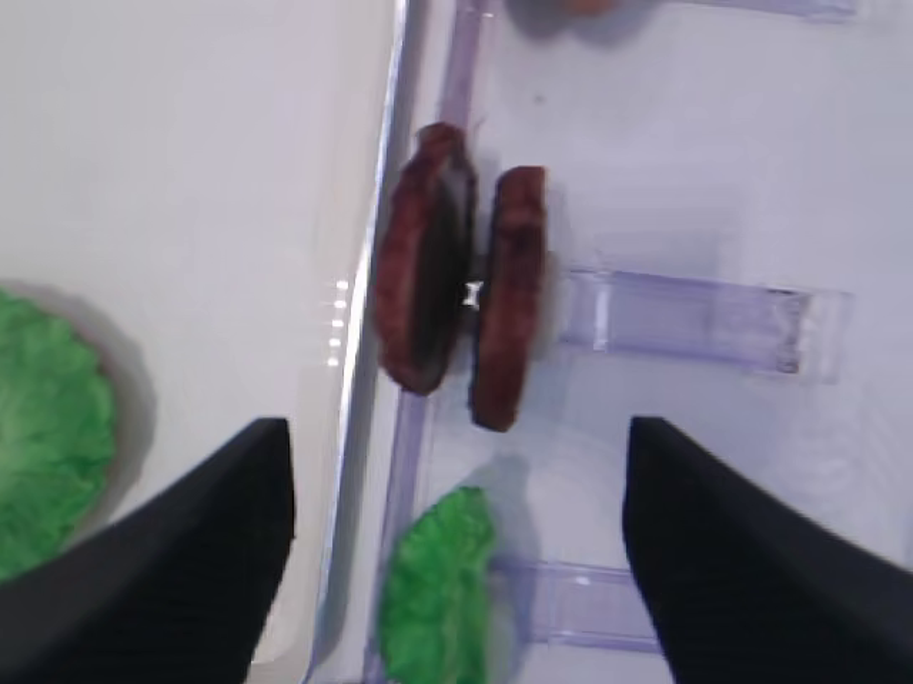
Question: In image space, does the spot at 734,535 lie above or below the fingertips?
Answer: below

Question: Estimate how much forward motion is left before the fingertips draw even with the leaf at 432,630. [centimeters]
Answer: 10.1

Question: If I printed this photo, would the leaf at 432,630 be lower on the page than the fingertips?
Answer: yes

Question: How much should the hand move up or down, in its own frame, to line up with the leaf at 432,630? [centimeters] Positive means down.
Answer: 14.2

